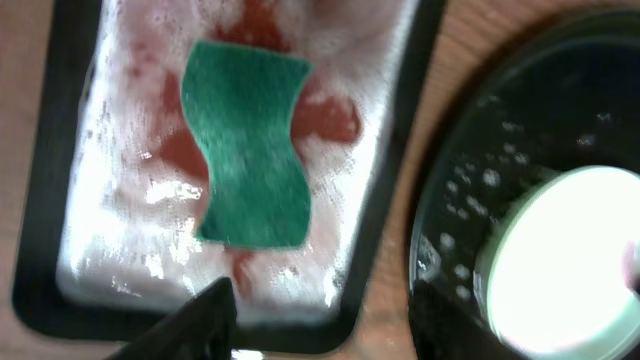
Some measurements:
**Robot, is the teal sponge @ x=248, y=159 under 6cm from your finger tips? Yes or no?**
no

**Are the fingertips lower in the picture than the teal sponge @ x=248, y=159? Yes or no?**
yes

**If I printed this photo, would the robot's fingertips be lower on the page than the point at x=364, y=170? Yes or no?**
yes

